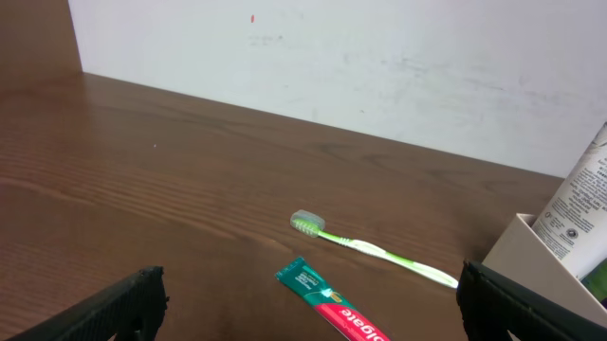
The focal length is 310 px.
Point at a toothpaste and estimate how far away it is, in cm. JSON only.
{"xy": [298, 276], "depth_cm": 29.1}
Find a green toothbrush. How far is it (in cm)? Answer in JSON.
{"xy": [306, 222], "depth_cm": 35.5}
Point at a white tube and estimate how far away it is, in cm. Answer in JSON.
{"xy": [570, 225], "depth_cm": 24.3}
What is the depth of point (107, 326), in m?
0.069
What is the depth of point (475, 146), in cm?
60.2
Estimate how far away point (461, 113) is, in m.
0.573
